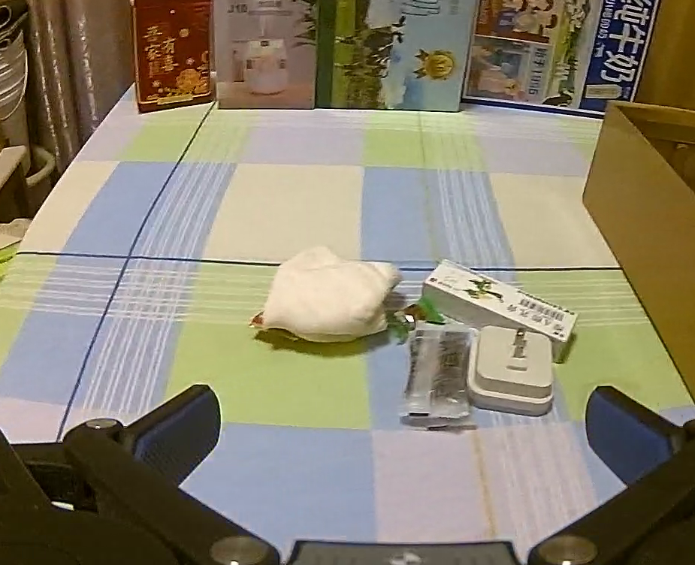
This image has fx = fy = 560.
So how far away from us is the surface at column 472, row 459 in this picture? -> around 14.1 inches
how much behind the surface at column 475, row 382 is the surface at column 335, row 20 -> around 10.7 inches
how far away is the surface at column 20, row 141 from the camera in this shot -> around 57.4 inches
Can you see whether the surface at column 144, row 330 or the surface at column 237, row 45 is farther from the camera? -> the surface at column 237, row 45
